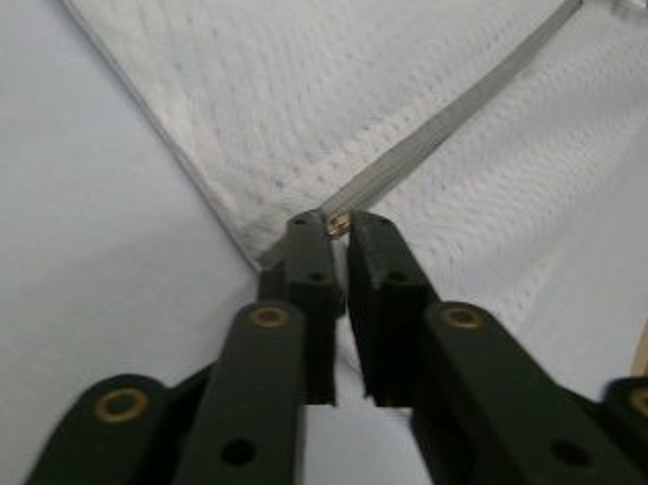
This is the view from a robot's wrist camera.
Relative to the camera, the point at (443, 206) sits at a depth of 15.6 centimetres.
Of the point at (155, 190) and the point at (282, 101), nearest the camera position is the point at (155, 190).
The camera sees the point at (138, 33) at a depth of 12.1 centimetres.
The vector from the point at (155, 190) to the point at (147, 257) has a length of 1.8 centimetres.
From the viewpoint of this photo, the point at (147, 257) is 11.1 centimetres away.
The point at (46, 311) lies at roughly 9.7 centimetres from the camera.
